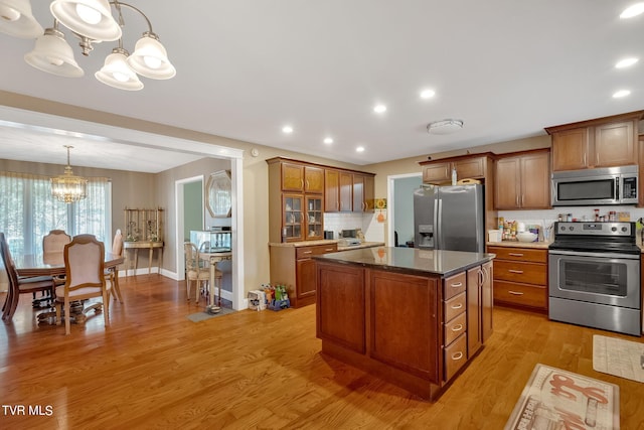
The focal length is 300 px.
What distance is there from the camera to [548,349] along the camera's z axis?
2844 millimetres

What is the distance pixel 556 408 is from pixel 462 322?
73 cm

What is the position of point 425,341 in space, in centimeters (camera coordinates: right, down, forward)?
(74, 91, 213)

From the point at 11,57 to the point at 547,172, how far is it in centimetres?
558

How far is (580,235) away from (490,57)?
9.79 feet

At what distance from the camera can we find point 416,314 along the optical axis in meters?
2.18

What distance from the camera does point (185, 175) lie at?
6121mm

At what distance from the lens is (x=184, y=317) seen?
3934mm

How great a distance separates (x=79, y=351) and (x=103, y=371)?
65 centimetres

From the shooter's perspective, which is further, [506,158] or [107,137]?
[506,158]

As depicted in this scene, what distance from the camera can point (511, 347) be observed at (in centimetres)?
289

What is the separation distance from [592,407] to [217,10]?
3.41 m

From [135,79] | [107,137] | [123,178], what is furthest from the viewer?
[123,178]

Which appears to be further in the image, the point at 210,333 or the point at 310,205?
the point at 310,205

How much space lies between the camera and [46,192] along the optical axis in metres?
5.86

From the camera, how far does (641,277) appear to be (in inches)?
122

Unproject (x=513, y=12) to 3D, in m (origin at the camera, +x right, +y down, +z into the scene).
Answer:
(1.08, -1.14, 1.68)

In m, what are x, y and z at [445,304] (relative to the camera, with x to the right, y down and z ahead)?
(0.86, 0.63, 2.08)

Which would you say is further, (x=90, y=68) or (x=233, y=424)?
(x=90, y=68)

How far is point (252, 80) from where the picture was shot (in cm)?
246

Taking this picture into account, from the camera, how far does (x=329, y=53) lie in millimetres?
2090

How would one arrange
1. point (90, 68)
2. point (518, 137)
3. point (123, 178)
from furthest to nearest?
point (123, 178) → point (518, 137) → point (90, 68)

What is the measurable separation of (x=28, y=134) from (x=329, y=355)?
15.7ft
